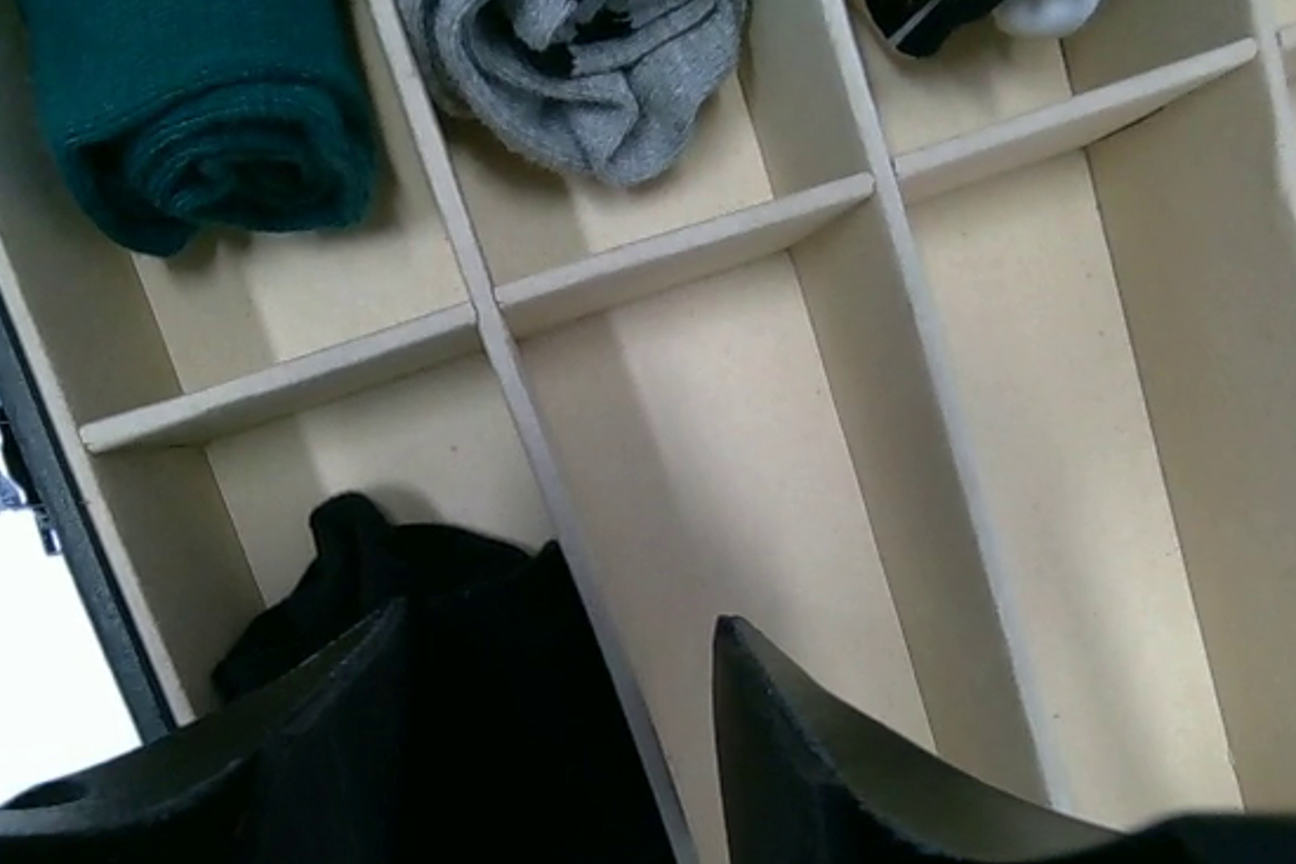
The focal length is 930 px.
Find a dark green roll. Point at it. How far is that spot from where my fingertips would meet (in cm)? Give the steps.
Where the fingertips would meet: pixel (563, 633), depth ≈ 14.9 cm
Dark green roll: pixel (196, 81), depth ≈ 11.2 cm
Forward = object depth − fingertip depth = 11.2 − 14.9 = -3.7 cm
Right of the fingertips ≈ -4.3 cm
Down from the fingertips ≈ -7.2 cm
Straight-line distance = √(forward² + right² + down²) = √((-3.7)² + (-4.3)² + (-7.2)²) = 9.2 cm
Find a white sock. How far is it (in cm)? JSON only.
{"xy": [1052, 10], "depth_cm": 13.6}
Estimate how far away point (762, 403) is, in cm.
17.4
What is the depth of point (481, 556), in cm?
16.4
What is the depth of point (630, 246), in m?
0.126
